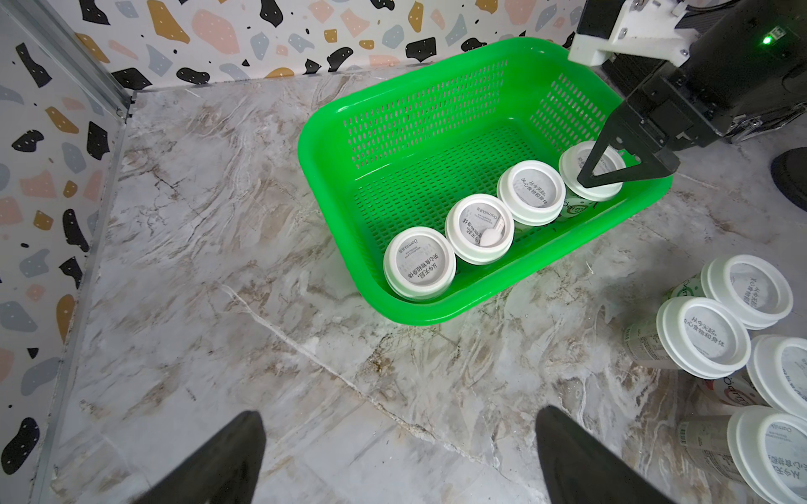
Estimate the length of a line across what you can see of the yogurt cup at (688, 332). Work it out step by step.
Physical span ~ 6.6 cm
Endpoints: (681, 369), (696, 297)
Span in the image = sqrt((696 - 681)**2 + (369 - 297)**2) = 74 px
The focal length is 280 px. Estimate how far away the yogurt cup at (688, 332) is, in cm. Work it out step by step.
Distance = focal length * physical span / span in the image = 280 * 6.6 / 74 = 25.0 cm
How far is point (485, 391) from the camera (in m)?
0.31
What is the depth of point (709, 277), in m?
0.29
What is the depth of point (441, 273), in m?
0.27
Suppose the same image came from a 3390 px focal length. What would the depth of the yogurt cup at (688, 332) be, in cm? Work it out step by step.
Distance = focal length * physical span / span in the image = 3390 * 6.6 / 74 = 302.4 cm
